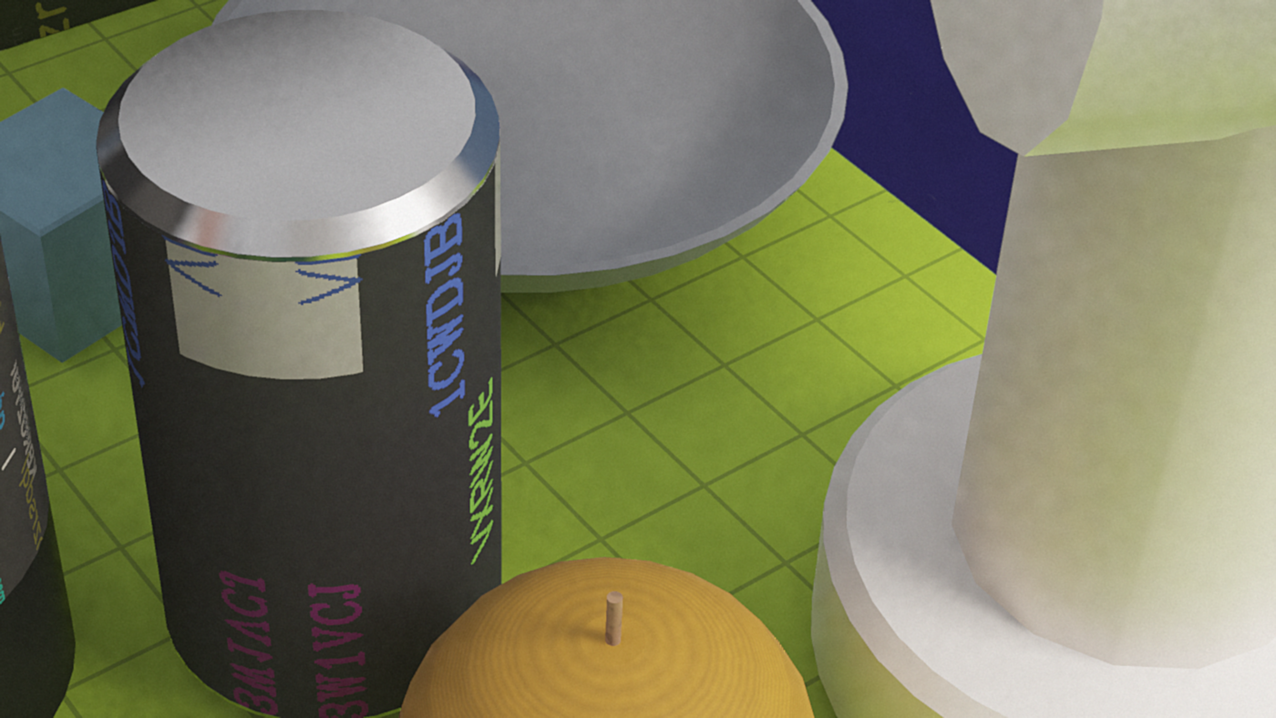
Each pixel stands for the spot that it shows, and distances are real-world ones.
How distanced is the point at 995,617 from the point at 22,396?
0.176 m

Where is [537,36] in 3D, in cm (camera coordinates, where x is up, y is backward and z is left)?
(8.3, -60.6, 2.6)

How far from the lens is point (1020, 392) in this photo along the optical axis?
1.308 feet

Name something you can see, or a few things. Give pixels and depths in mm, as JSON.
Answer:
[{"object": "can", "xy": [311, 349], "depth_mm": 378}]

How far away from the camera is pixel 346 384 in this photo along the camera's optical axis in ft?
1.263

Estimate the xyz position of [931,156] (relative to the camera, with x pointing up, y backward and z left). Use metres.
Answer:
(0.160, -1.862, -0.231)

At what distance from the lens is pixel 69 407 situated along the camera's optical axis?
50.8 centimetres

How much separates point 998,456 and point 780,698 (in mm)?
62

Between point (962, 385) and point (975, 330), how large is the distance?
0.223 ft

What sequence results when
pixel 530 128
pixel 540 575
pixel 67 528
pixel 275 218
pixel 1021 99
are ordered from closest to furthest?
pixel 1021 99 < pixel 275 218 < pixel 540 575 < pixel 67 528 < pixel 530 128

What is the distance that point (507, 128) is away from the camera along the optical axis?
58.1 centimetres

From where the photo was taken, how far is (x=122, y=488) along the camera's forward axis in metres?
0.491

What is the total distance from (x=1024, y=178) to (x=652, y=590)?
9.1 cm

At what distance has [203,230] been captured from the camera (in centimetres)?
36.7

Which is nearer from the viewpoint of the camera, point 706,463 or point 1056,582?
point 1056,582

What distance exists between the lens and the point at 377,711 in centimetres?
44.2

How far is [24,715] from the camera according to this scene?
1.425ft

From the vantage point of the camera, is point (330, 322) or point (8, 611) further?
point (8, 611)
